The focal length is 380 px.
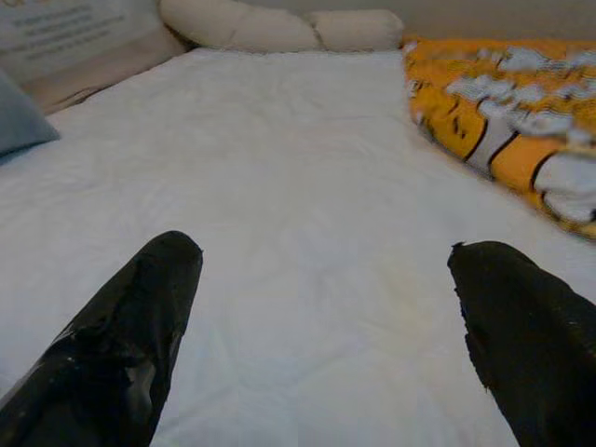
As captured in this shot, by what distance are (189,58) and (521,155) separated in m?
0.922

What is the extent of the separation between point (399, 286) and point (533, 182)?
227 mm

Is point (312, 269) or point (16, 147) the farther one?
point (16, 147)

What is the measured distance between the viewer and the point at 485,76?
2.636 ft

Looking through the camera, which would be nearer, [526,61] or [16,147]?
[16,147]

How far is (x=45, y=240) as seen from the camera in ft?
1.380

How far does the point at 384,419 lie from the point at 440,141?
0.417 metres

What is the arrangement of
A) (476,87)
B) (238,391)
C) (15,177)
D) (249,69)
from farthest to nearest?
(249,69), (476,87), (15,177), (238,391)

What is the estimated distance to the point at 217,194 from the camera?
0.487 metres

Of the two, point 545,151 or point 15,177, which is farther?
point 15,177

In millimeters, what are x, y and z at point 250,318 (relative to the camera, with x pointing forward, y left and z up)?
(324, 39, -83)

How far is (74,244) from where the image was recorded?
0.415 metres

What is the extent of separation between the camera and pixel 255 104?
754mm

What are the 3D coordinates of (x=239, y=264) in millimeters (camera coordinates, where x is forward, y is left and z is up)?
(378, 55, -42)

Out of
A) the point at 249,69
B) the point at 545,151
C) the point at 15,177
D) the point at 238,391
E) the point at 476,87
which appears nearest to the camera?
the point at 238,391

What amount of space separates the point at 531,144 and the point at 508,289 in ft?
1.534

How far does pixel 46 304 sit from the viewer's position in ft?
1.146

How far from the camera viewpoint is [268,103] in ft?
2.480

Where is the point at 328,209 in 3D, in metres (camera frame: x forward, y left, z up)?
(0.449, -0.038, 0.014)

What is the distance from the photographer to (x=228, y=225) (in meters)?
0.431

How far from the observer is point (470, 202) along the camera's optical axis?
44.9cm

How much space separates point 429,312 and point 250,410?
0.164m
